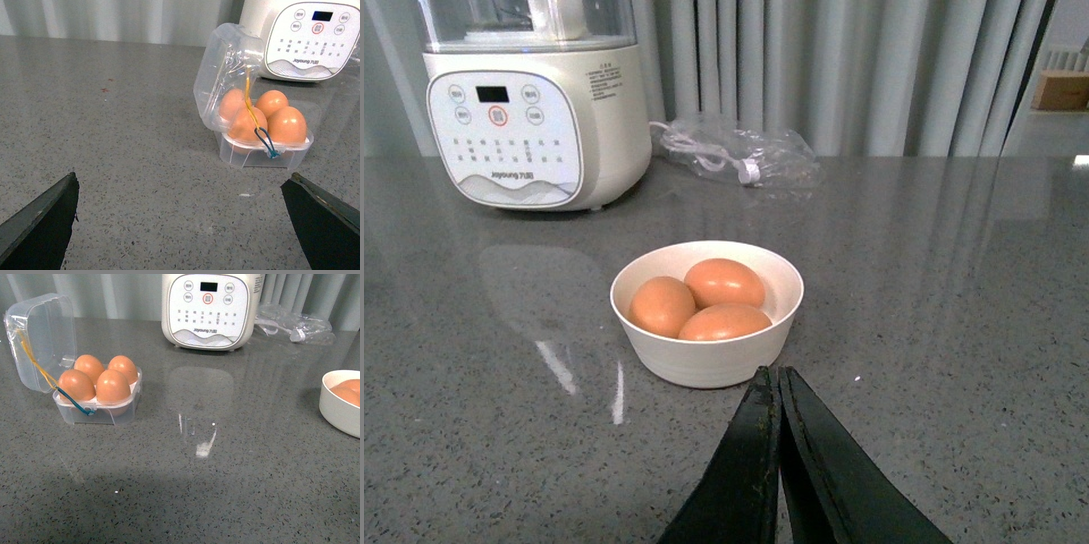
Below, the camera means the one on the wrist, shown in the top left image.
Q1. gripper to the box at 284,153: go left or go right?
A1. right

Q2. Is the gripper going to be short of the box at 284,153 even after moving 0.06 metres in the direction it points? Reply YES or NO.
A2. YES

